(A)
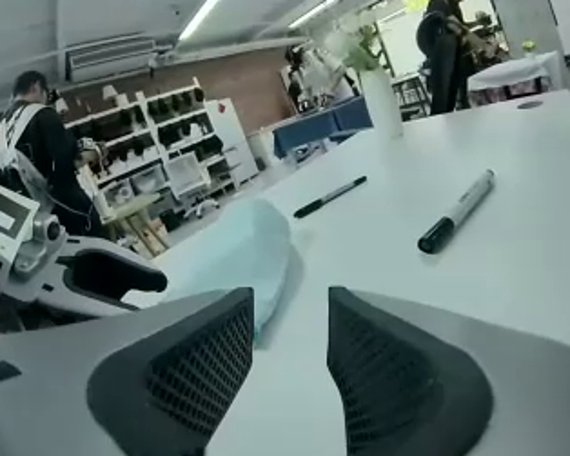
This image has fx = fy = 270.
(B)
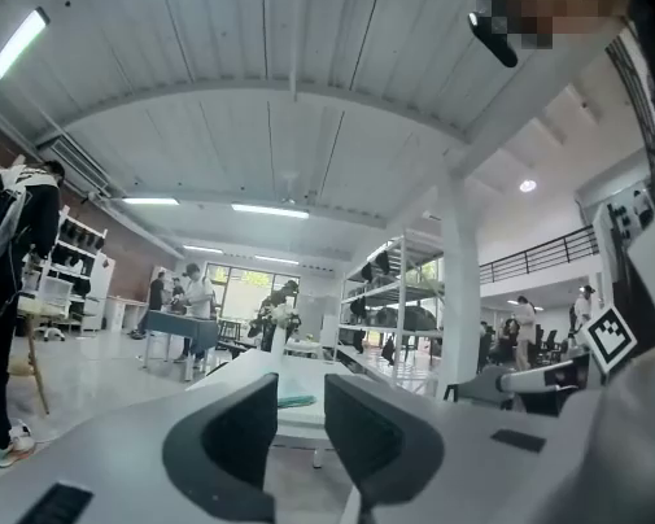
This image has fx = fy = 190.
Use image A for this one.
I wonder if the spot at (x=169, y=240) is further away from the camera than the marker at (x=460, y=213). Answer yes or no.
yes
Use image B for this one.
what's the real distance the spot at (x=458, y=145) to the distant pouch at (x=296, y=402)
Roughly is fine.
Measured in 3D, the distance from the spot at (x=458, y=145) to the distant pouch at (x=296, y=402) is 236 centimetres.
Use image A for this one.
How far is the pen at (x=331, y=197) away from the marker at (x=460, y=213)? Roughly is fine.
As the crow flies, the pen at (x=331, y=197) to the marker at (x=460, y=213) is 22 centimetres.
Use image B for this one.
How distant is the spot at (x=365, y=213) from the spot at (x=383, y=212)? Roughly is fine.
Measured in 3D, the distance from the spot at (x=383, y=212) to the spot at (x=365, y=213) is 31 centimetres.
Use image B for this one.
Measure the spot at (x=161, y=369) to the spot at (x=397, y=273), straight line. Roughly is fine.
A string stretched from the spot at (x=161, y=369) to the spot at (x=397, y=273) would measure 357 centimetres.
